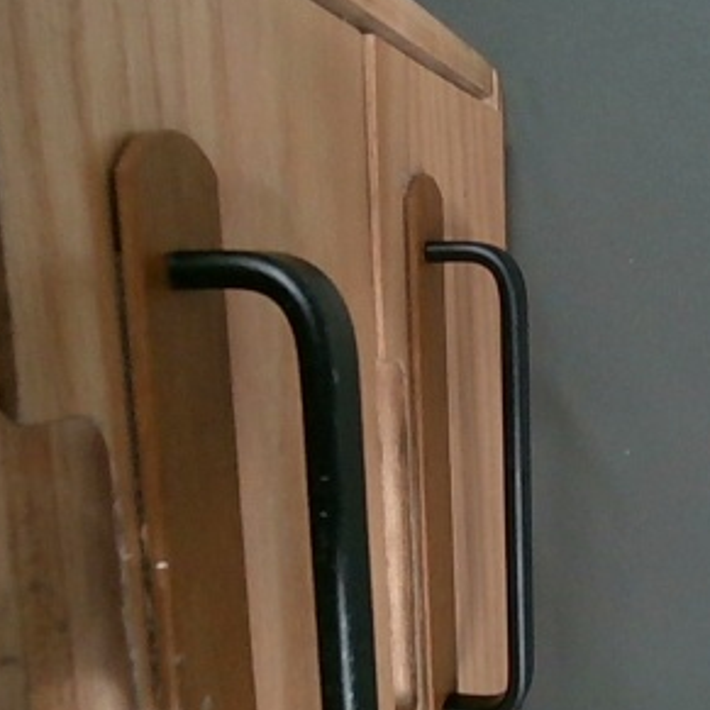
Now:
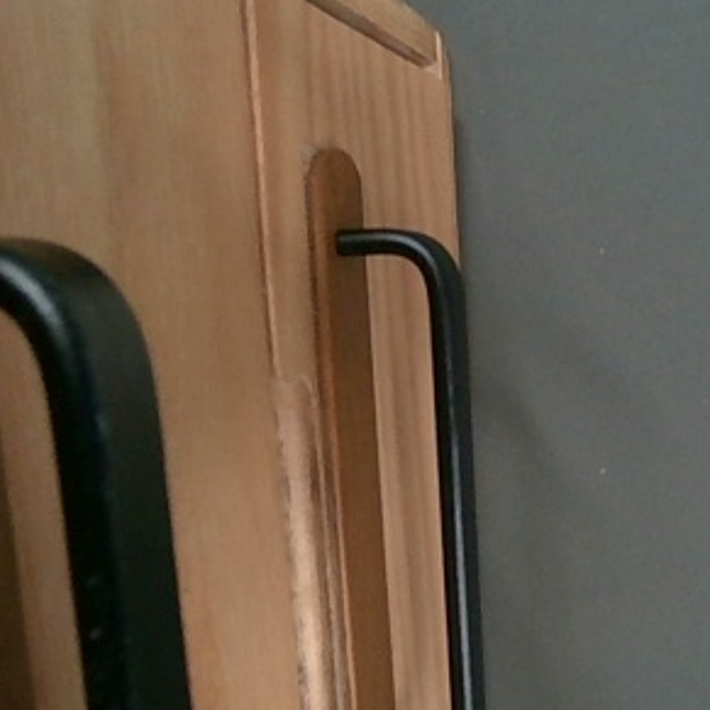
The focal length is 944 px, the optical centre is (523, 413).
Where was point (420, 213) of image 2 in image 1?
[481, 225]
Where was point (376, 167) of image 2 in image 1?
[452, 188]
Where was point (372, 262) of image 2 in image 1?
[448, 267]
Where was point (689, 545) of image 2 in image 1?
[701, 518]
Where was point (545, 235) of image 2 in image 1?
[582, 245]
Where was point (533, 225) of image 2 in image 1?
[571, 237]
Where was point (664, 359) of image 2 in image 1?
[683, 356]
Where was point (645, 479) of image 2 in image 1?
[664, 460]
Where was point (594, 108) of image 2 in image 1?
[627, 137]
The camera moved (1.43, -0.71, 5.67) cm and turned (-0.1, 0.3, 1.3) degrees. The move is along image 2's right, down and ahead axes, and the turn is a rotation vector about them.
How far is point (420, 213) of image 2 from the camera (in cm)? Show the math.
Match in image 1: (481, 225)
Lens distortion: small
Without the rotation = (481, 225) rotated by (0.1, -0.3, -1.3) degrees = (472, 224)
Parallax in x = 472 - 420 = 52 px
Pixels from centre = 472 - 523 = -51 px
Depth = (focal length × move right - pixels from centre × move ahead) / parallax = (944 × 1.43 - (-51) × 5.67) / 52 = (1349.92 - (-289.17)) / 52 = 1639.09 / 52 = 31.5 cm
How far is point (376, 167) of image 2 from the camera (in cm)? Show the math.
Match in image 1: (452, 188)
Lens distortion: small
Without the rotation = (452, 188) rotated by (0.1, -0.3, -1.3) degrees = (442, 188)
Parallax in x = 442 - 376 = 66 px
Pixels from centre = 442 - 523 = -81 px
Depth = (focal length × move right - pixels from centre × move ahead) / parallax = (944 × 1.43 - (-81) × 5.67) / 66 = (1349.92 - (-459.27)) / 66 = 1809.19 / 66 = 27.4 cm
